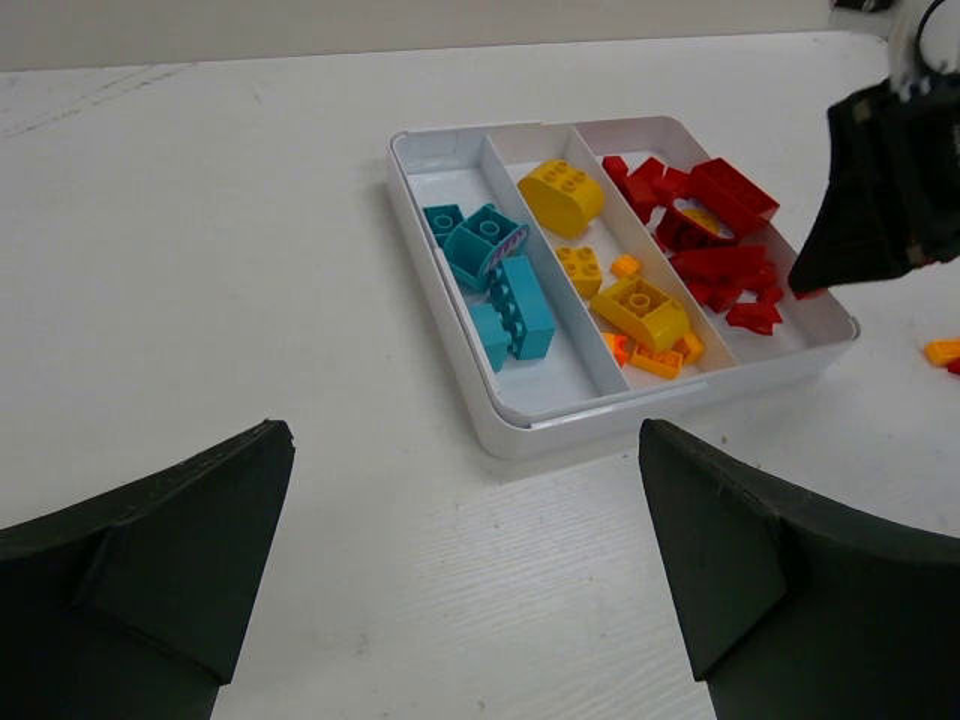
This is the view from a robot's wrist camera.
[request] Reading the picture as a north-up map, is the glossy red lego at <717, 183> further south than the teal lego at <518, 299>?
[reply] no
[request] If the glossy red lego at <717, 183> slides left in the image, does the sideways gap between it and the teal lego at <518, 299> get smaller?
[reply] yes
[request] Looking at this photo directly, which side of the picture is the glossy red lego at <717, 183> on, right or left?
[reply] right
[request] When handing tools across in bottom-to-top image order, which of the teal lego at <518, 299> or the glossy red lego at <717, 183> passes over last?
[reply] the glossy red lego
